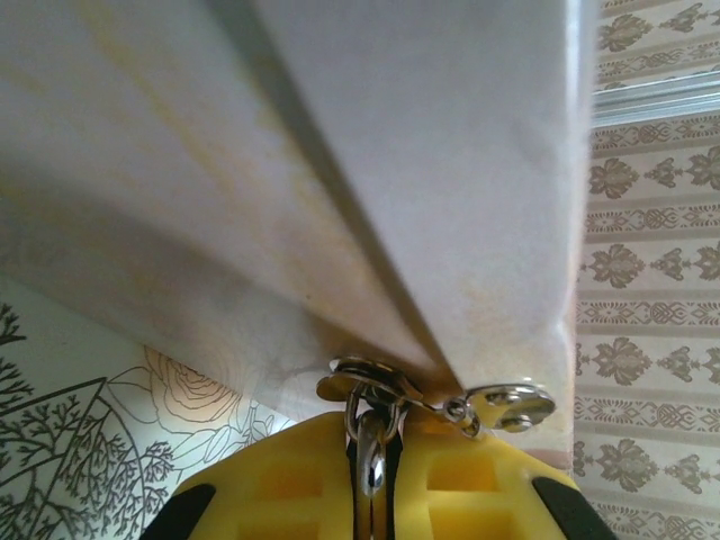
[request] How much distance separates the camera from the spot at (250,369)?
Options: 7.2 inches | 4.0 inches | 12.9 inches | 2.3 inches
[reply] 4.0 inches
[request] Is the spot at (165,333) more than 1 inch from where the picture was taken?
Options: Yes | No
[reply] Yes
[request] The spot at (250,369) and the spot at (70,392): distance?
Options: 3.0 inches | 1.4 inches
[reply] 1.4 inches
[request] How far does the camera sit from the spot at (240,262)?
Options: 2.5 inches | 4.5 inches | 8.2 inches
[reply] 2.5 inches
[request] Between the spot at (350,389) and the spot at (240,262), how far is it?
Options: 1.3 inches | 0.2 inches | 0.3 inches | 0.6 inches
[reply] 1.3 inches
